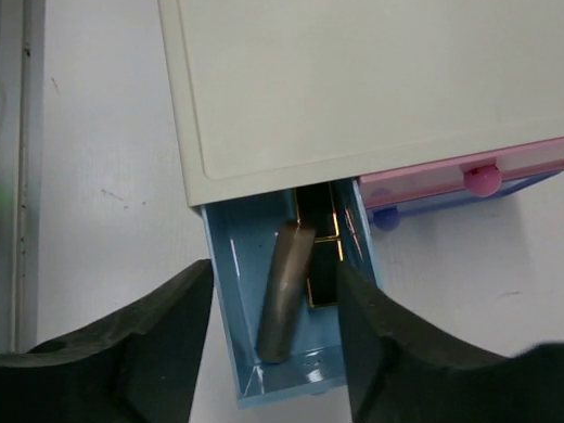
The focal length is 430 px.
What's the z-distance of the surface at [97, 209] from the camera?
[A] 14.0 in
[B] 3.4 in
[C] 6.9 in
[A]
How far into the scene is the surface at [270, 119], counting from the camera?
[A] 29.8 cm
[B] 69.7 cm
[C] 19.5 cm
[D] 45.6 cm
[C]
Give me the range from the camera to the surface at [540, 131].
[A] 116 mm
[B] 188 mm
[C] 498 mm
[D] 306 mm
[B]
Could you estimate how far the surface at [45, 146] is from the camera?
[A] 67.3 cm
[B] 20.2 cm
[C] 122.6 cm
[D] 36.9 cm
[D]
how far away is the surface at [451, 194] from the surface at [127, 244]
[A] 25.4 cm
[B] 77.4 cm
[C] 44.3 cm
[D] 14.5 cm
[A]
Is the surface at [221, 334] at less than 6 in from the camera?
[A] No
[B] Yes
[A]
